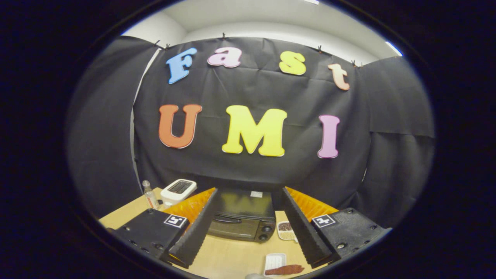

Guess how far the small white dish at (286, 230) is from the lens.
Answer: 40.5 cm.
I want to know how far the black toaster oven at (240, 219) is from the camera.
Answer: 31.0 cm.
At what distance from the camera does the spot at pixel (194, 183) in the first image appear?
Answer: 57.6 cm.
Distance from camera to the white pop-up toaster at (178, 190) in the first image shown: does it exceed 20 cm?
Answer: Yes.
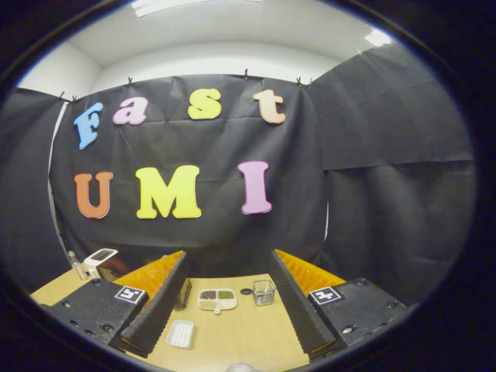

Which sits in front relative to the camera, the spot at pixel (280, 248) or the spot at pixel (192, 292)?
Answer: The spot at pixel (192, 292).
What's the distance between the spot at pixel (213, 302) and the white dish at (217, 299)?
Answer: 2.6 cm.
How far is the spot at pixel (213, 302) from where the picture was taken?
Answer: 48.8 cm.
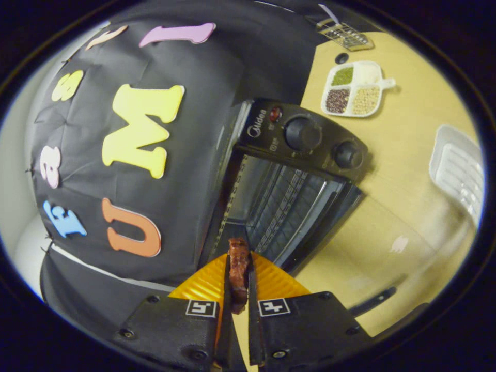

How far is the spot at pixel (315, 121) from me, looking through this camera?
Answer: 14.2 cm.
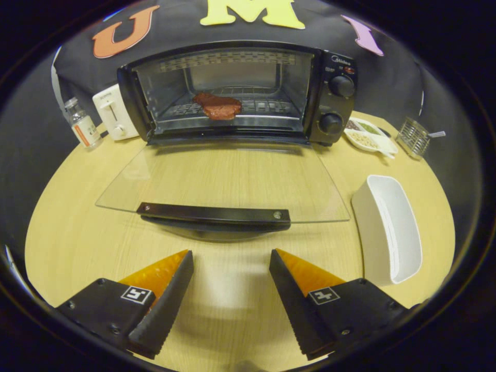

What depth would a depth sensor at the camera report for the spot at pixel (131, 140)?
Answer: 30.6 cm.
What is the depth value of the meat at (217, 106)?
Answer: 23.1 cm.
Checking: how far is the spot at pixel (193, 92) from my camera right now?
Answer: 35.1 cm.
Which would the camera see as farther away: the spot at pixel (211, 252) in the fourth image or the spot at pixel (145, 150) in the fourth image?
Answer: The spot at pixel (145, 150) in the fourth image.
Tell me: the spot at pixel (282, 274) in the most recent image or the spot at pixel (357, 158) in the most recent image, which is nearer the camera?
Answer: The spot at pixel (282, 274) in the most recent image.
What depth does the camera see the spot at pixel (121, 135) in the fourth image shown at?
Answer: 27.5 cm.
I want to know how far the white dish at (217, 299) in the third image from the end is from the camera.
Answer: 51.1 cm.
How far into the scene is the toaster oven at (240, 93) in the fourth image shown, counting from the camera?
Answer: 34.5 cm.
